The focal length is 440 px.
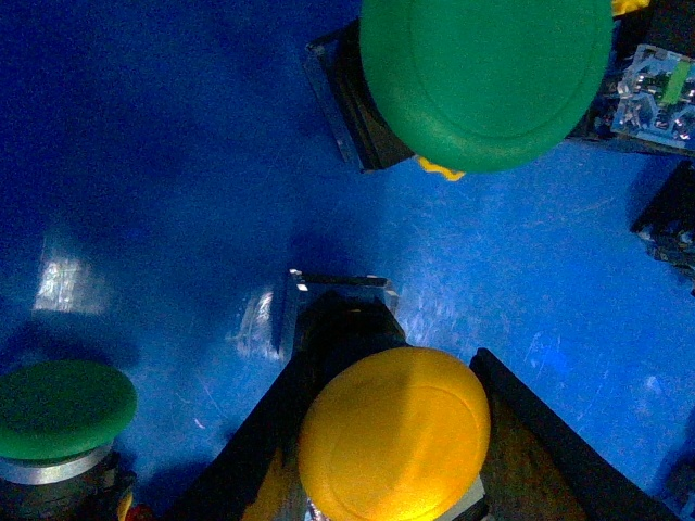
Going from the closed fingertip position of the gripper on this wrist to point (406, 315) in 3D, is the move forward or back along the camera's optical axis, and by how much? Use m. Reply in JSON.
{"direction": "forward", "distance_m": 0.051}

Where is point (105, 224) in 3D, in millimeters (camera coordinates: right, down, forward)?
(-70, -12, 126)

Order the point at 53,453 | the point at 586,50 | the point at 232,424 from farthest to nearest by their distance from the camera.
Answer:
1. the point at 232,424
2. the point at 53,453
3. the point at 586,50

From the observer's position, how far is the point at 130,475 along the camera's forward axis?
0.140 meters

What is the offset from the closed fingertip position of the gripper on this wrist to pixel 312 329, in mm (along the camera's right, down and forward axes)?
(-18, -5, 9)

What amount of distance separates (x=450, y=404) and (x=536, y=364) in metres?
0.114

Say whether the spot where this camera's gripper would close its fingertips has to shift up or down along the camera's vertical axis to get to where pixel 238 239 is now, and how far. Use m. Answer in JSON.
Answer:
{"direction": "up", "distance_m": 0.030}

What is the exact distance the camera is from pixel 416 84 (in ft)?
0.190

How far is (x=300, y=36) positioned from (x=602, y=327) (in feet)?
0.517

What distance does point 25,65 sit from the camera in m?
0.112

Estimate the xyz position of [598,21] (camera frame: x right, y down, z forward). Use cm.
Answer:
(3.6, -3.5, 6.1)

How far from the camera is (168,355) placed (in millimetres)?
139

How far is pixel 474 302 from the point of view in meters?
0.158

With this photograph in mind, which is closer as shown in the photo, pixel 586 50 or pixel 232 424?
pixel 586 50

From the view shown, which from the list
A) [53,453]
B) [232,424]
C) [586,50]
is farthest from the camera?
[232,424]

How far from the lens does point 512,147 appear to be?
0.209ft

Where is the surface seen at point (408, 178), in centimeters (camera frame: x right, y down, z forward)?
(2.0, -2.9, 14.2)

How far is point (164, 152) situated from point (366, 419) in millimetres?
96

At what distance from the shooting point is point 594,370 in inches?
7.13

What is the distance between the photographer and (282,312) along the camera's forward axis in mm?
144

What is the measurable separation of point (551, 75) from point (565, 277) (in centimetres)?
12.1

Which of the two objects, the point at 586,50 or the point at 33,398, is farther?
the point at 33,398

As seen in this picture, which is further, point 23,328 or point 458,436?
point 23,328

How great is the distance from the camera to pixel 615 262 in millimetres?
168

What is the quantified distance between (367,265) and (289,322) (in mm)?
34

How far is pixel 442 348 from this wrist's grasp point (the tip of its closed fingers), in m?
0.064

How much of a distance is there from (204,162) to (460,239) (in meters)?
0.088
